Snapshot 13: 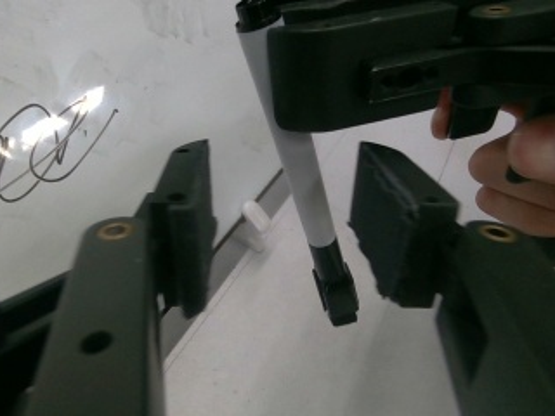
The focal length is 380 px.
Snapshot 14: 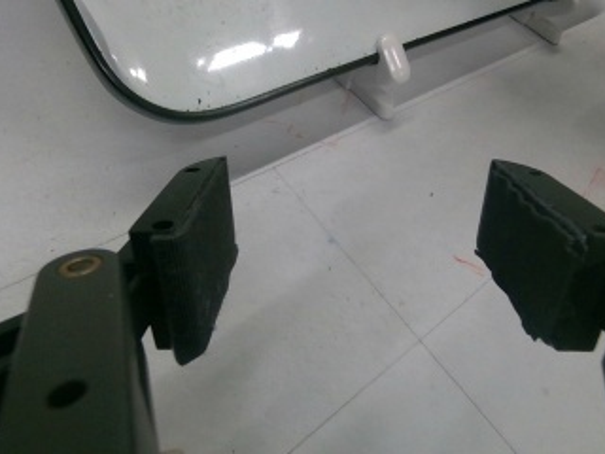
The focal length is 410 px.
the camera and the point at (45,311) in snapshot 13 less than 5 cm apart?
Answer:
Nope.
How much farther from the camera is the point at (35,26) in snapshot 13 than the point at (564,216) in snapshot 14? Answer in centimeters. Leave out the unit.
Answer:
9.2
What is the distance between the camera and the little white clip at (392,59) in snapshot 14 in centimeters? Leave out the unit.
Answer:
18.4
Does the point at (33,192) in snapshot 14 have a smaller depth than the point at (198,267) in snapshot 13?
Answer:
Nope.
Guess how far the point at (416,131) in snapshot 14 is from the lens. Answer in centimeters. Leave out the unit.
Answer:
20.8
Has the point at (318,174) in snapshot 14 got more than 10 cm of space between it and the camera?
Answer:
Yep.
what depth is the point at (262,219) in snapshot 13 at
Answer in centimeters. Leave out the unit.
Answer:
23.6
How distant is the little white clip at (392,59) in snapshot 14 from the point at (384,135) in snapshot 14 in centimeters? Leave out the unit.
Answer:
3.6
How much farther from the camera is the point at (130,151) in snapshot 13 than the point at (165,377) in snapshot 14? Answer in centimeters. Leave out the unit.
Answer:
6.1
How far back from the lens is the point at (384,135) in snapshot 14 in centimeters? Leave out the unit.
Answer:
20.3
